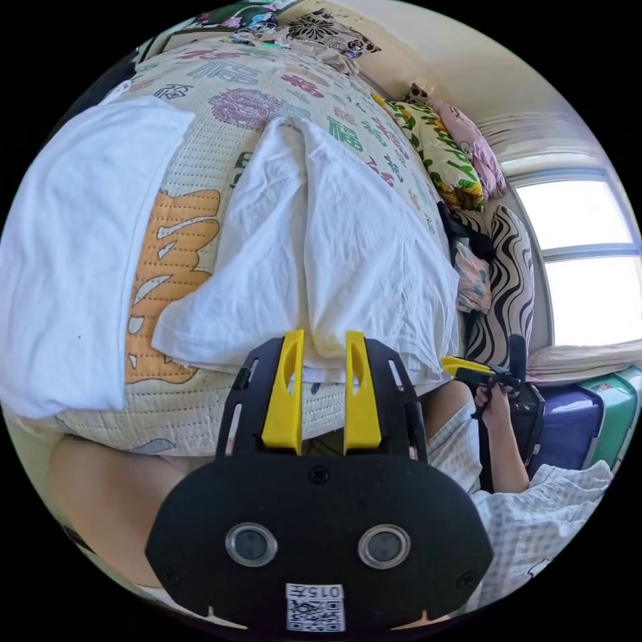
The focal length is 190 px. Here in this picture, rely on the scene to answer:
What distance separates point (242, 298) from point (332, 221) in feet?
0.445

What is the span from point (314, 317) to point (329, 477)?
5.69 inches

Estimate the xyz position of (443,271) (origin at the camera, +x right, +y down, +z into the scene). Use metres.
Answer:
(0.310, -0.144, 0.414)

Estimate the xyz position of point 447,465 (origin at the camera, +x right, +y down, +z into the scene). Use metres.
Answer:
(0.251, 0.275, 0.266)

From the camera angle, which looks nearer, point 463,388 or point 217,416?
point 217,416

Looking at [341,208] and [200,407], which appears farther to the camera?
[341,208]

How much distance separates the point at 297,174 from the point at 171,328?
0.205 meters

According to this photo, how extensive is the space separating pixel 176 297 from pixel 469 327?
89.8 centimetres

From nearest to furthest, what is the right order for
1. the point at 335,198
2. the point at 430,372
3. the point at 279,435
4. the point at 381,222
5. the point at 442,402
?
1. the point at 279,435
2. the point at 335,198
3. the point at 381,222
4. the point at 430,372
5. the point at 442,402

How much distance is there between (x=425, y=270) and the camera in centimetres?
35.7

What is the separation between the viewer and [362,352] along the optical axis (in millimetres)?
101

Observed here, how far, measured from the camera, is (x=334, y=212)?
0.638ft

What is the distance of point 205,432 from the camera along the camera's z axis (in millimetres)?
117

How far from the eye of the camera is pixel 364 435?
0.203 ft

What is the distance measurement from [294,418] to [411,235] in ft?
1.264

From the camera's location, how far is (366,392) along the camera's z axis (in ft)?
0.257

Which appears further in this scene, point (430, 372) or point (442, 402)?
point (442, 402)

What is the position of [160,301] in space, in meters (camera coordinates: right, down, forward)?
(-0.115, -0.018, 0.103)

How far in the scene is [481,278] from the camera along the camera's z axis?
550mm

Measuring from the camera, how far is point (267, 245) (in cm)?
15.4

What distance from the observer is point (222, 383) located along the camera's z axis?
128 millimetres

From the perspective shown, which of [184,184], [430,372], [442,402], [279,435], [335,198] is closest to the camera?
[279,435]

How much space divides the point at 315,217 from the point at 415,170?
67.4 centimetres
